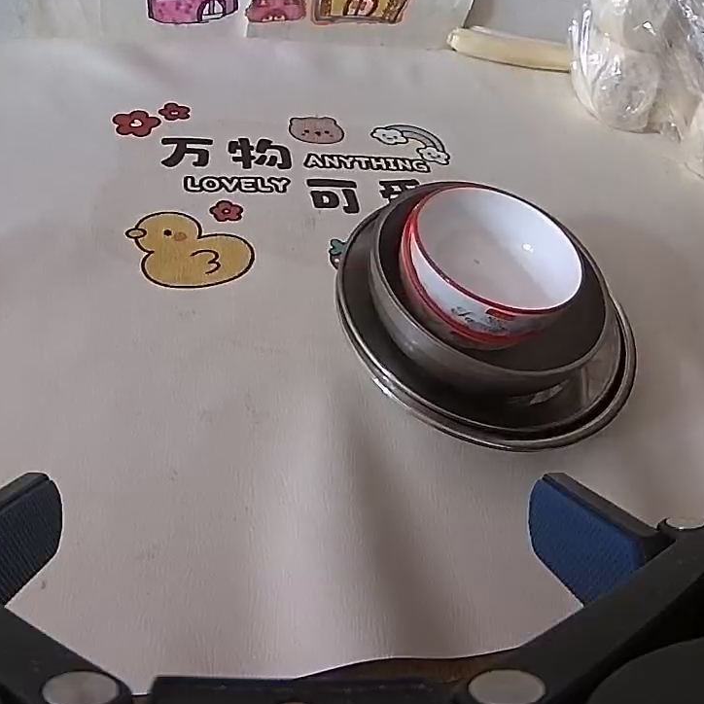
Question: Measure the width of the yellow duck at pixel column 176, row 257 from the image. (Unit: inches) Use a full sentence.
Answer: The real width of the yellow duck at pixel column 176, row 257 is roughly 2.5 inches.

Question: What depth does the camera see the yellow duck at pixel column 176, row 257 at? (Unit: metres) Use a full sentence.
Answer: The range from the camera to the yellow duck at pixel column 176, row 257 is 0.398 metres.

